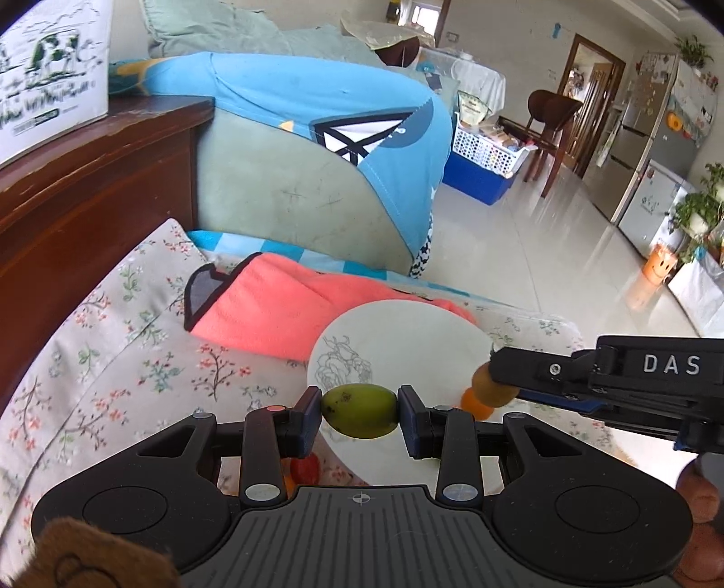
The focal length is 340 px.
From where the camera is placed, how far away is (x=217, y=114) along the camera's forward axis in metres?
0.349

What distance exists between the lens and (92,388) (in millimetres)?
218

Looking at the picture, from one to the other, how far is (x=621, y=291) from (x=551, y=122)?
4.412ft

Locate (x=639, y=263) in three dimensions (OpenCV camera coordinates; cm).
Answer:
(203.5, -36.3, 184.5)

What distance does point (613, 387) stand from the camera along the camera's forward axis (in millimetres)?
85

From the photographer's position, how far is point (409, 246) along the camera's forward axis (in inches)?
16.70

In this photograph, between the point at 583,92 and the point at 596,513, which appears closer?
the point at 596,513

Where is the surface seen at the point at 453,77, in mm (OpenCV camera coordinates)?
(617, -1597, 1826)

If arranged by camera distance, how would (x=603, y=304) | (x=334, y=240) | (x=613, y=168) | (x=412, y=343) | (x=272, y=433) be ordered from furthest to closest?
(x=613, y=168)
(x=603, y=304)
(x=334, y=240)
(x=412, y=343)
(x=272, y=433)

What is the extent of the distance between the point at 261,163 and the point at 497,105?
7.330 ft

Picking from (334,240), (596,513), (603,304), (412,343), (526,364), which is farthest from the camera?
(603,304)

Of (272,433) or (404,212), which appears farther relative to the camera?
(404,212)

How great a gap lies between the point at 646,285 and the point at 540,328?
1.992 m

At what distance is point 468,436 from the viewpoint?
8.3 centimetres

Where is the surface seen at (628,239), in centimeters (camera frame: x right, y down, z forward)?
(220.6, -60.1, 211.2)

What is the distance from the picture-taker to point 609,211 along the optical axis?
2313 mm

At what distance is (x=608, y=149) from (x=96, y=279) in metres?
3.748

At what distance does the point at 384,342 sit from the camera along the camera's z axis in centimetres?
31.5

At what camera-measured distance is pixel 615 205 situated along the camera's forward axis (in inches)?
87.41

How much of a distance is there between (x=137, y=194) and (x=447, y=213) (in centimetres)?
135.1

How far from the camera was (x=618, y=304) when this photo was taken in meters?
1.288

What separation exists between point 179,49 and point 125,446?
64.2 centimetres

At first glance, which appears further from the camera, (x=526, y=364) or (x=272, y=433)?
(x=526, y=364)
